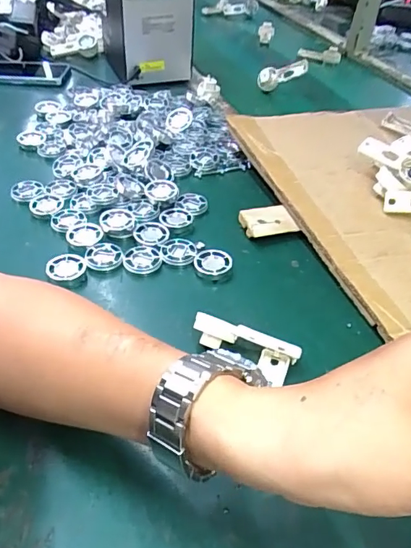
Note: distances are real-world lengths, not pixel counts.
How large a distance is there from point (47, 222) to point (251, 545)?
1.309 feet

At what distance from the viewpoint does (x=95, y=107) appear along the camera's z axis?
0.75 m

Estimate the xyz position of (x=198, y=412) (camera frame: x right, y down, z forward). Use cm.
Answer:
(-0.3, 6.2, 20.4)

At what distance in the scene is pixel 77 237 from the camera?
506 millimetres

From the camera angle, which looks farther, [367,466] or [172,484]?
[172,484]

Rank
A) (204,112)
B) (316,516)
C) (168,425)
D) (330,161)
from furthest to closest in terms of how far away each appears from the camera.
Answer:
(204,112) → (330,161) → (316,516) → (168,425)

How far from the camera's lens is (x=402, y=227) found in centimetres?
53.1

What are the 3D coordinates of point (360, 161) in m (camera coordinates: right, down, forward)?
(0.200, -0.144, 0.619)

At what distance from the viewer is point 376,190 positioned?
565 mm

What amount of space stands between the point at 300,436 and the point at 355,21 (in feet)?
3.91

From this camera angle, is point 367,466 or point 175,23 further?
point 175,23

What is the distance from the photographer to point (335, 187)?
1.905ft

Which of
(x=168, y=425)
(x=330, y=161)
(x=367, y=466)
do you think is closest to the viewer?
(x=367, y=466)

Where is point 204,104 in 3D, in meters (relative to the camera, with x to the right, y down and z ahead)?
(-0.003, -0.273, 0.773)

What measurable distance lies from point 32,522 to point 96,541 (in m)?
0.04

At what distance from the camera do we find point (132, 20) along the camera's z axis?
2.623ft

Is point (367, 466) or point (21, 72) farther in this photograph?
point (21, 72)

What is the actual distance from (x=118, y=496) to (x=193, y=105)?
2.032 feet

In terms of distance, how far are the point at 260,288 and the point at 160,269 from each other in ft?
0.35

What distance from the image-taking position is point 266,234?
52.8 cm

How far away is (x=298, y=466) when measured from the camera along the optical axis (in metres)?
0.18

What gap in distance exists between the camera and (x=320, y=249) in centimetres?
49.9

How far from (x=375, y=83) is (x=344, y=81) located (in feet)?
0.23
